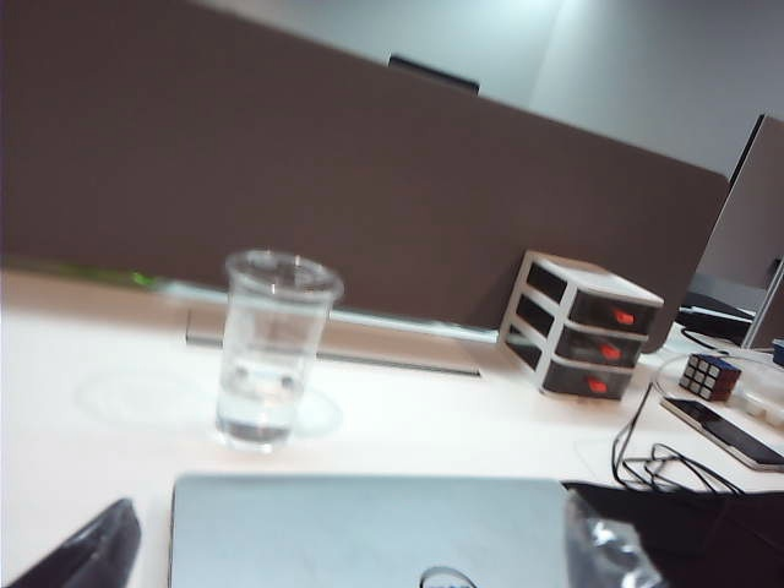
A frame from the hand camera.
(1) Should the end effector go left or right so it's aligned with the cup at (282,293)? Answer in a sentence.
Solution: With respect to the fingers, the cup at (282,293) is located on the left.
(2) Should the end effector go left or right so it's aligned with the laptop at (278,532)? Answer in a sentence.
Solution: With respect to the fingers, the laptop at (278,532) is located on the left.
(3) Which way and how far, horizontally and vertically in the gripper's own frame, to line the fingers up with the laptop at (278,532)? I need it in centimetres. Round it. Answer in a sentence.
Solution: To line the gripper up with the laptop at (278,532) in its own frame, it should move 7 cm left and 22 cm down.
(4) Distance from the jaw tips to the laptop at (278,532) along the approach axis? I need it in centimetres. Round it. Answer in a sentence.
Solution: The forward offset of the laptop at (278,532) from the gripper's fingertips along the tool axis is 17 cm.
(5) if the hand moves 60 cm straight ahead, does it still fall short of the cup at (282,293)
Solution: no
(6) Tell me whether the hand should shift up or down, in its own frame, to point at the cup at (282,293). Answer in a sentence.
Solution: In the tool frame, the vertical direction toward the cup at (282,293) is down.
